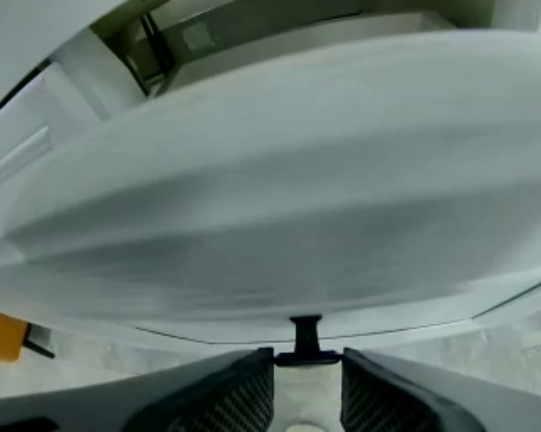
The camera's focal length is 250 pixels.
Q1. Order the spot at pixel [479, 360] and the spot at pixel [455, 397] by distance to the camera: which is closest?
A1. The spot at pixel [455, 397]

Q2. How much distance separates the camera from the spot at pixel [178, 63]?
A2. 0.486 m

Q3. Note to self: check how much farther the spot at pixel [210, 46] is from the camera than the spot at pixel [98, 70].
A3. 0.297 m

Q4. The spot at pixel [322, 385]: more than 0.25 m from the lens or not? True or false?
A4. True

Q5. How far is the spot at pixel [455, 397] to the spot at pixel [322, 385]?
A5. 0.509 m

